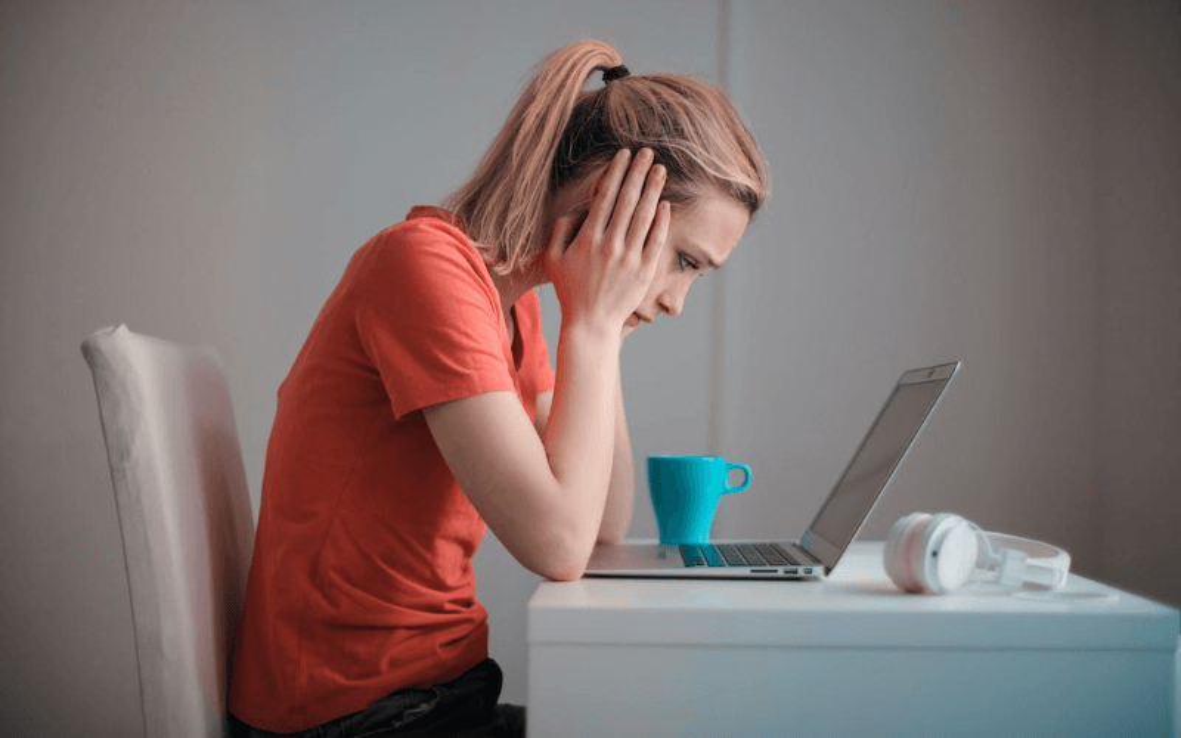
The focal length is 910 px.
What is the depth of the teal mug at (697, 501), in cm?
104.7
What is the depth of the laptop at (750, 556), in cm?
90.6
